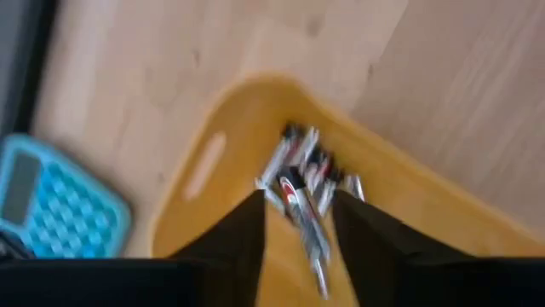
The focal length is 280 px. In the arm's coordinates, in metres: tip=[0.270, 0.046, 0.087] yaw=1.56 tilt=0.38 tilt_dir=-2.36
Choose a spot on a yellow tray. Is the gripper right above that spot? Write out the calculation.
Yellow tray: pixel (267, 101)
Where the gripper would land: (321, 176)
Gap right in the picture ≈ -0.027 m
Gap up in the picture ≈ 0.046 m
Picture right, in the arm's axes = (cos(yaw), sin(yaw)) = (cos(1.56), sin(1.56)) = (0.011, 1.000)
Picture up, in the arm's axes = (-sin(yaw), cos(yaw)) = (-1.000, 0.011)
Move = gap right × picture right + gap up × picture up = -0.027 × (0.011, 1.000) + 0.046 × (-1.000, 0.011) = (-0.046, -0.026) m
New position = tip + move = (0.270, 0.046) + (-0.046, -0.026) = (0.224, 0.020) m
Distance to move = √((-0.046)² + (-0.026)²) = 0.053 m
Lined up (within 0.02 m)? 0.053 ≥ 0.02, so no
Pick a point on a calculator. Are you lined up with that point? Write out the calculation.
Calculator: pixel (66, 216)
Where the gripper would land: (321, 176)
Gap right in the picture ≈ -0.238 m
Gap up in the picture ≈ -0.049 m
Picture right, in the arm's axes = (cos(yaw), sin(yaw)) = (cos(1.56), sin(1.56)) = (0.011, 1.000)
Picture up, in the arm's axes = (-sin(yaw), cos(yaw)) = (-1.000, 0.011)
Move = gap right × picture right + gap up × picture up = -0.238 × (0.011, 1.000) + (-0.049) × (-1.000, 0.011) = (0.046, -0.239) m
New position = tip + move = (0.270, 0.046) + (0.046, -0.239) = (0.316, -0.193) m
Distance to move = √(0.046² + (-0.239)²) = 0.243 m
Lined up (within 0.02 m)? 0.243 ≥ 0.02, so no
